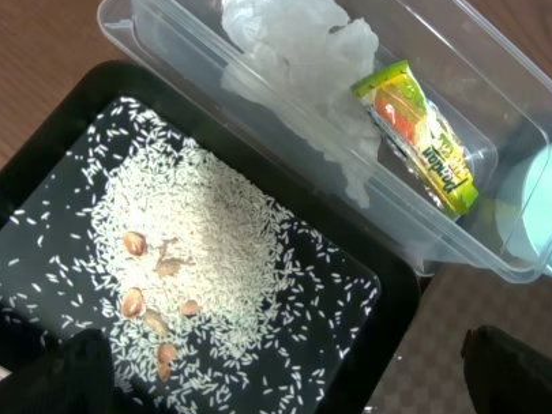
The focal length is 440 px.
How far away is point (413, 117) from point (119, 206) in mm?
236

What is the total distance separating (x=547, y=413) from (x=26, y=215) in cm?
30.4

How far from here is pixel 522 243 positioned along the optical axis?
29.0 centimetres

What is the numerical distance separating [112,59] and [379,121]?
0.206 m

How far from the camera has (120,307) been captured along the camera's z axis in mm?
299

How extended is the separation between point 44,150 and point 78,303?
102 millimetres

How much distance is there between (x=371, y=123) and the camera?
13.70 inches

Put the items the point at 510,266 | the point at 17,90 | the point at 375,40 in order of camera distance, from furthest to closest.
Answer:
the point at 375,40
the point at 17,90
the point at 510,266

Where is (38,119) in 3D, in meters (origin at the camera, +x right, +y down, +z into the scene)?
(-0.161, -0.060, 0.302)

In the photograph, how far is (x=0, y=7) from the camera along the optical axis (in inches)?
11.97

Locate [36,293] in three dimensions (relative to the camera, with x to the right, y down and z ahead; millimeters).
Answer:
(-154, 55, 287)

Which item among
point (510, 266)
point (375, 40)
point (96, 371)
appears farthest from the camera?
point (375, 40)

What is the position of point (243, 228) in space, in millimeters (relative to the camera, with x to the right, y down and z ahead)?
(-24, 15, 326)

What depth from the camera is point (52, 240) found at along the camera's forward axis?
29.3 centimetres

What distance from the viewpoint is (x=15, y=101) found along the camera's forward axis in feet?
0.982

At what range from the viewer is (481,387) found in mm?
87

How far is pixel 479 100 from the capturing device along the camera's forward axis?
34.3 centimetres

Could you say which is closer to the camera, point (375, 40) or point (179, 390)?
point (179, 390)

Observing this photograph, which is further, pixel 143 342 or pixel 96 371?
pixel 143 342

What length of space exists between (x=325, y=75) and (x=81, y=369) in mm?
285

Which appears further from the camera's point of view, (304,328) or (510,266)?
(304,328)

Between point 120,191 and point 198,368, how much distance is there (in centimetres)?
13.3

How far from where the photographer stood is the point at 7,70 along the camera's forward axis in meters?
0.300
